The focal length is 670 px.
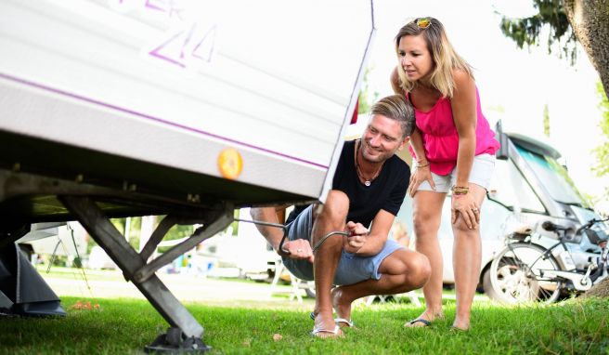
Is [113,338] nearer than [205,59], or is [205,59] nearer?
[205,59]

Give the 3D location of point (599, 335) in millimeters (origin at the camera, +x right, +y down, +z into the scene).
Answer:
(1260, 677, 2863)

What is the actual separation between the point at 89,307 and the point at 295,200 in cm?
291

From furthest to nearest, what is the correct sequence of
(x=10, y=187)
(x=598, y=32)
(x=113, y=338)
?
(x=598, y=32) → (x=113, y=338) → (x=10, y=187)

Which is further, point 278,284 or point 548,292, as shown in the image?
point 278,284

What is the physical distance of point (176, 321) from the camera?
2.54 meters

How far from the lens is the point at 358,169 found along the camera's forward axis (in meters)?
3.32

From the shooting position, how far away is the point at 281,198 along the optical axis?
2.74m

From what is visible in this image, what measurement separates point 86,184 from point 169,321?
2.00 ft

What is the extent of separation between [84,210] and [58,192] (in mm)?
196

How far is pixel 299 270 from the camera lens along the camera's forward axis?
359cm

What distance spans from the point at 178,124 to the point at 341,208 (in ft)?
3.67

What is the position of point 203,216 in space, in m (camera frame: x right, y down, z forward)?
(-0.42, 0.16, 2.76)

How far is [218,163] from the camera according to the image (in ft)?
7.37

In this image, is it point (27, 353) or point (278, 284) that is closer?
point (27, 353)

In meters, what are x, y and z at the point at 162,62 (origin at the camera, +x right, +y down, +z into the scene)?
(-0.44, -0.35, 2.07)

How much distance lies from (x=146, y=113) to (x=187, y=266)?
18210mm

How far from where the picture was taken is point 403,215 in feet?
29.1

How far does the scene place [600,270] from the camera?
274 inches

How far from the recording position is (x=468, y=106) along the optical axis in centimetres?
333

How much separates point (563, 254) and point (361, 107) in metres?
25.9

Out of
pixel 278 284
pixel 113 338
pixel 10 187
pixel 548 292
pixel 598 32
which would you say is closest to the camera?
pixel 10 187

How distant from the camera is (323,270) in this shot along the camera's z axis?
3133mm
